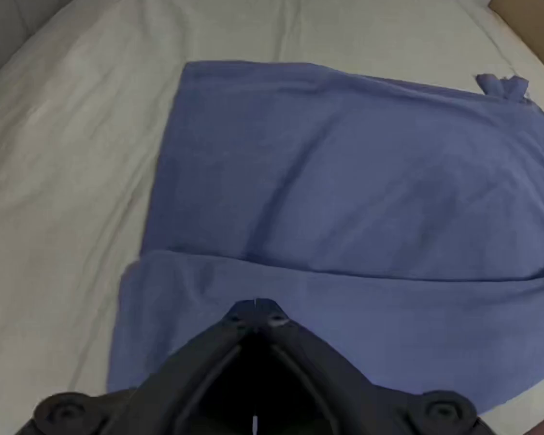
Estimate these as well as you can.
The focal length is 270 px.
Camera distance of the surface at (249, 217)?
Around 21.2 cm
For this image, is the camera closer to the surface at (94, 316) or not, when compared with the surface at (445, 272)? (Y/N)
Y
Estimate how far from the lens the surface at (340, 233) is.
Around 21.3 cm
